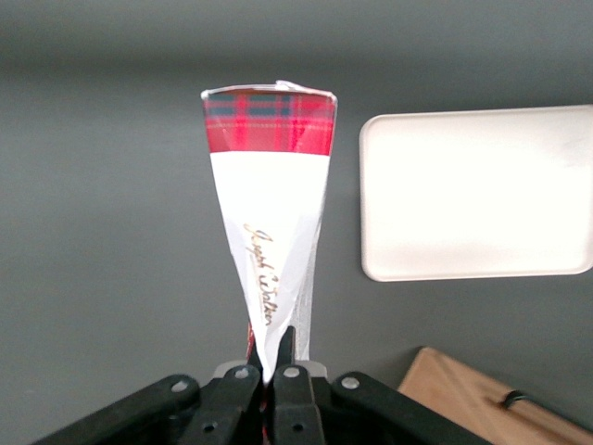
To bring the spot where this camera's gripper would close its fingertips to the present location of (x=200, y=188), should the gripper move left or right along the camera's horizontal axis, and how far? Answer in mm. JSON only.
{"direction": "left", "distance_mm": 147}

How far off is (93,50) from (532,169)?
0.713 metres

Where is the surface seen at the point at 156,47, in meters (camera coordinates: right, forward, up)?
(-0.222, 0.554, 0.278)

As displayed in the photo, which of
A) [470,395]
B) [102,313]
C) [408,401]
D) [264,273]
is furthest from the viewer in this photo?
[102,313]

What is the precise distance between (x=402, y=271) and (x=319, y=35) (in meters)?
0.392

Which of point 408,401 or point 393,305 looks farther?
point 393,305

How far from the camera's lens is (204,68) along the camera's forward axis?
55.6 centimetres

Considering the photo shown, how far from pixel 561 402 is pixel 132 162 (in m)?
0.828

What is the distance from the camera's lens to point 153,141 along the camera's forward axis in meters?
0.573

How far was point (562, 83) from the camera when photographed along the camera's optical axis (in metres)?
0.545

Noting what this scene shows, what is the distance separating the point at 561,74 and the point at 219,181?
63.1 centimetres

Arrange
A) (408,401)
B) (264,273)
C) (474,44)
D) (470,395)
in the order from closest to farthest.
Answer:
1. (408,401)
2. (264,273)
3. (470,395)
4. (474,44)

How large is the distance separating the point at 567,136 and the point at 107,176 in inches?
28.86

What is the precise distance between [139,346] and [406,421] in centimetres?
63.1

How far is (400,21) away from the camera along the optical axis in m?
0.540

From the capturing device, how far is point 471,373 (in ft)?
1.899

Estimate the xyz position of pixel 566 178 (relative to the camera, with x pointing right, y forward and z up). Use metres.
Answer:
(0.423, 0.564, 0.077)

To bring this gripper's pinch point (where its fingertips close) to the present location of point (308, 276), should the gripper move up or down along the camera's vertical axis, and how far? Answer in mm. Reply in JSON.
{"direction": "down", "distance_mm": 30}

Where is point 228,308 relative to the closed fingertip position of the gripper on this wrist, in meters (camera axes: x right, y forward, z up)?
(-0.107, 0.444, -0.084)

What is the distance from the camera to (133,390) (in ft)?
2.078

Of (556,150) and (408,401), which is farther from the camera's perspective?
(556,150)

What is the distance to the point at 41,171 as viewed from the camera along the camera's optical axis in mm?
584

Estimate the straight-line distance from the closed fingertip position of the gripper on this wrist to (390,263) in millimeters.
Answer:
453

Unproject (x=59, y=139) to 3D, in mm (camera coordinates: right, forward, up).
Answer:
(-386, 576, 142)

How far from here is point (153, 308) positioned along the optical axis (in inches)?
24.05

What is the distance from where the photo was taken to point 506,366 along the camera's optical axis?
0.609 meters
